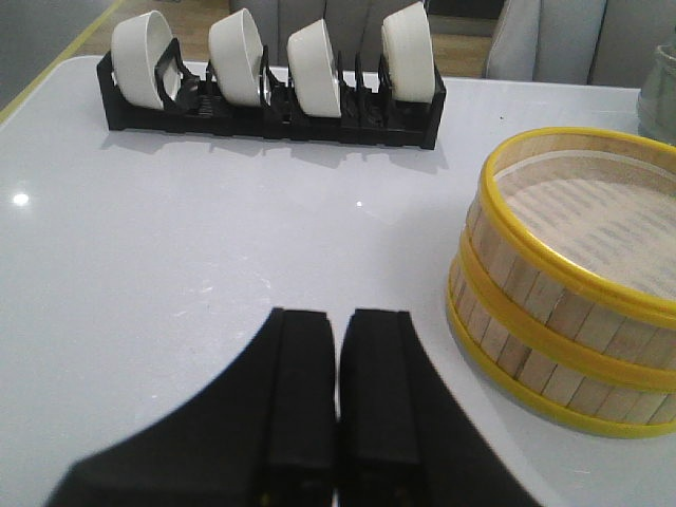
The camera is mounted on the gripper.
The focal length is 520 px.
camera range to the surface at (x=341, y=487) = 8.2 centimetres
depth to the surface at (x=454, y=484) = 6.7 centimetres
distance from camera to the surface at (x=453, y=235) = 53.2 centimetres
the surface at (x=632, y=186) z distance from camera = 45.0 centimetres
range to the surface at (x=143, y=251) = 47.4 centimetres
